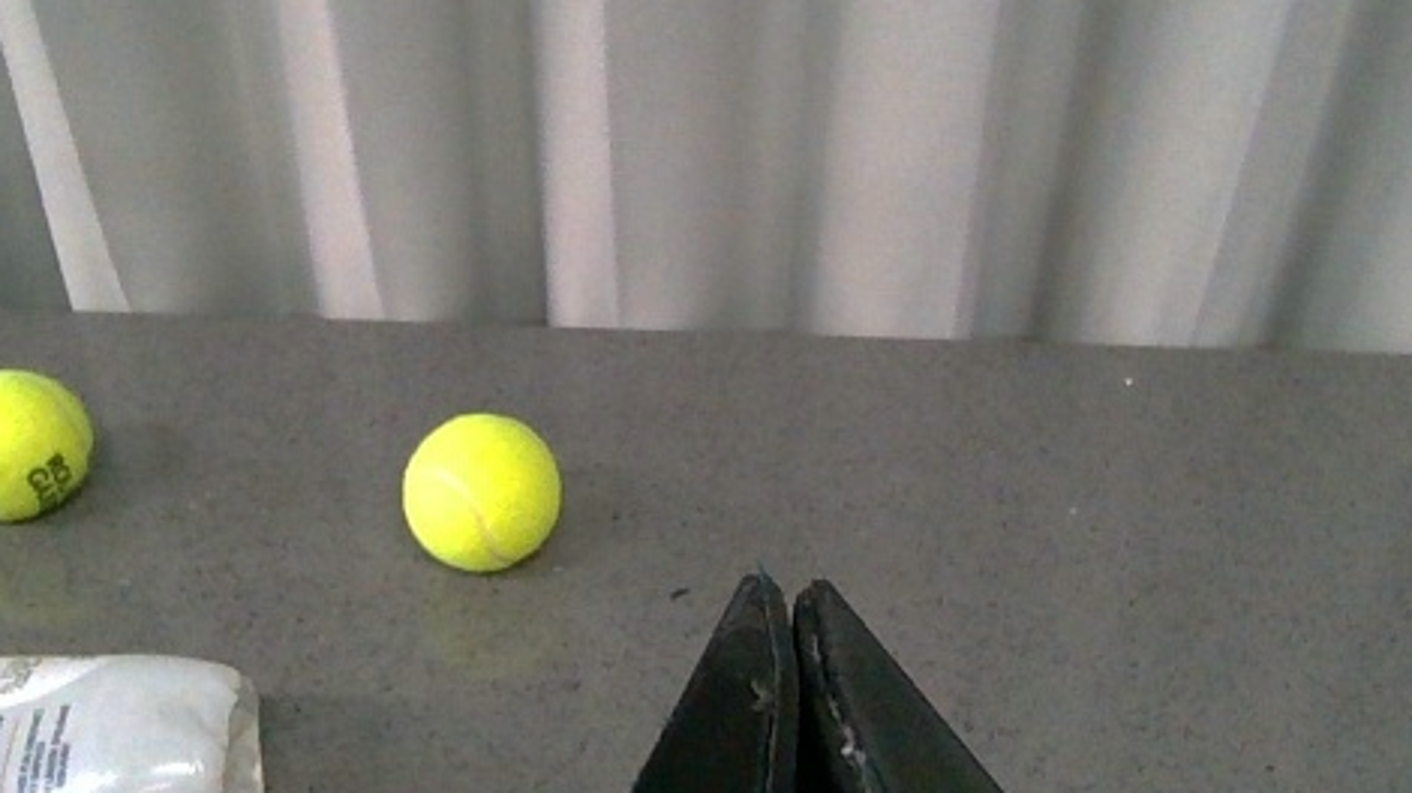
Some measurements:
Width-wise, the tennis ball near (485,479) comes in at 7 cm.
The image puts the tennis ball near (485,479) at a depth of 51 cm.
